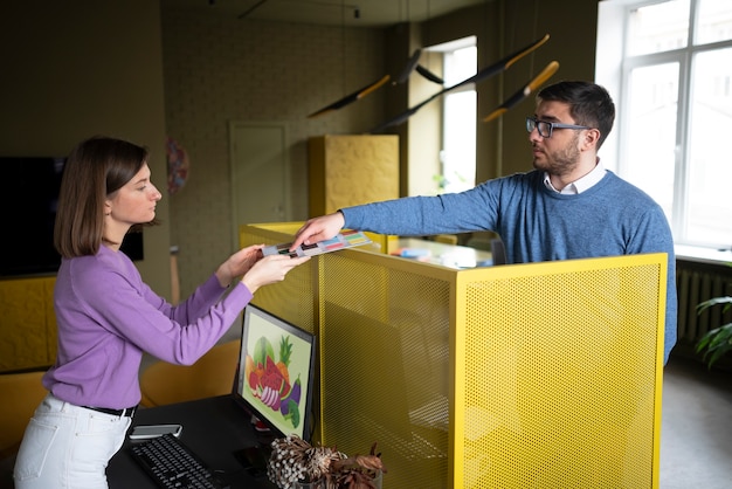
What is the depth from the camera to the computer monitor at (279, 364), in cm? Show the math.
Edges: (280, 318), (271, 430)
True size across the line of sight ≈ 31.6 cm
Size in the image = √((280 − 271)² + (430 − 318)²) = 112 px
Focal length ≈ 670 px
Distance = focal length × true size ÷ size in the image = 670 × 31.6 ÷ 112 = 189.0 cm
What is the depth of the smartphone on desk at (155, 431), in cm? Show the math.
Edges: (130, 434), (182, 430)
True size across the line of sight ≈ 16.0 cm
Size in the image = √((182 − 130)² + (434 − 430)²) = 52 px
Distance = focal length × true size ÷ size in the image = 670 × 16.0 ÷ 52 = 206.2 cm
